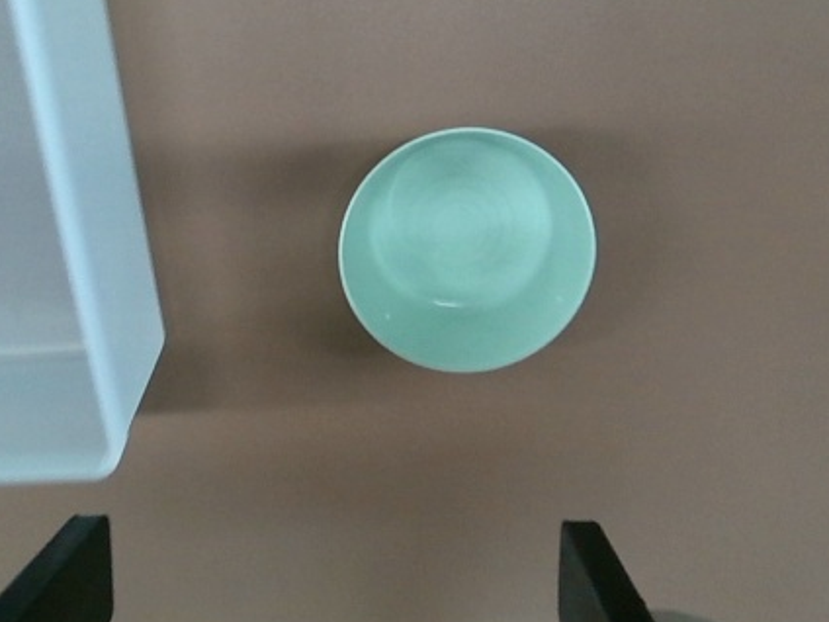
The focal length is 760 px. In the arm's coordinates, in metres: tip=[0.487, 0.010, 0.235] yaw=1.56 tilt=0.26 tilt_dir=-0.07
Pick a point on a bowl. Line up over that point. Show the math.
Bowl: at (466, 245)
Where the gripper would land: (373, 204)
Gap right in the picture ≈ 0.048 m
Gap up in the picture ≈ -0.026 m
Picture right, in the arm's axes = (cos(yaw), sin(yaw)) = (cos(1.56), sin(1.56)) = (0.011, 1.000)
Picture up, in the arm's axes = (-sin(yaw), cos(yaw)) = (-1.000, 0.011)
Move = gap right × picture right + gap up × picture up = 0.048 × (0.011, 1.000) + (-0.026) × (-1.000, 0.011) = (0.027, 0.048) m
New position = tip + move = (0.487, 0.010) + (0.027, 0.048) = (0.514, 0.058) m
Distance to move = √(0.027² + 0.048²) = 0.055 m
Lined up before moving (within 0.02 m)? 0.055 ≥ 0.02, so no
